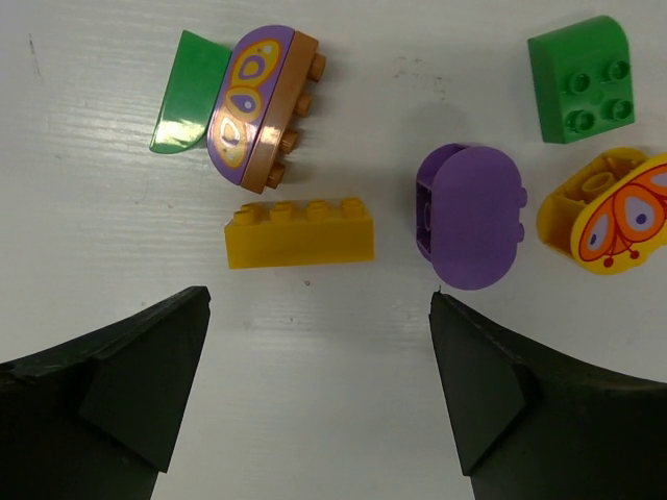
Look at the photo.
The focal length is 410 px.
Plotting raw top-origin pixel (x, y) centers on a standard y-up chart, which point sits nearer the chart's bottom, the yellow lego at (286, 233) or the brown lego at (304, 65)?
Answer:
the brown lego
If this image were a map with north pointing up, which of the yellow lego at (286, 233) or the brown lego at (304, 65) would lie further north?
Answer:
the brown lego
